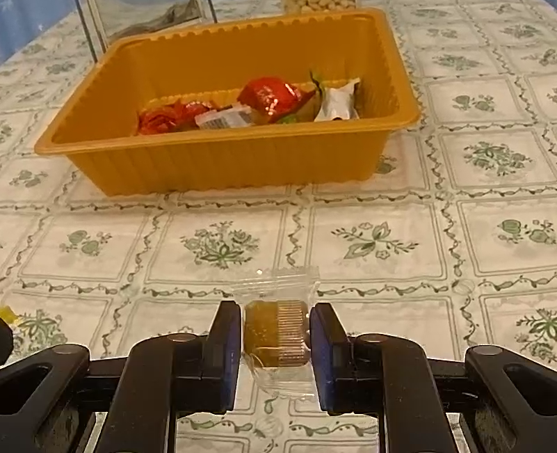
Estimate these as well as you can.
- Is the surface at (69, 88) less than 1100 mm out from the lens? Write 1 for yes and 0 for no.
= 1
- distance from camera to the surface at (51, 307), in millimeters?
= 314
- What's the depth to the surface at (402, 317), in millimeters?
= 276
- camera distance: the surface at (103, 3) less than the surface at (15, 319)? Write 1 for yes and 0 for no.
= 0
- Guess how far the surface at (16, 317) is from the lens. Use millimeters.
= 307
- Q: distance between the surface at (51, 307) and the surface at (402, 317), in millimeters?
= 218
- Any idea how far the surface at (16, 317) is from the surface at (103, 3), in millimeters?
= 426
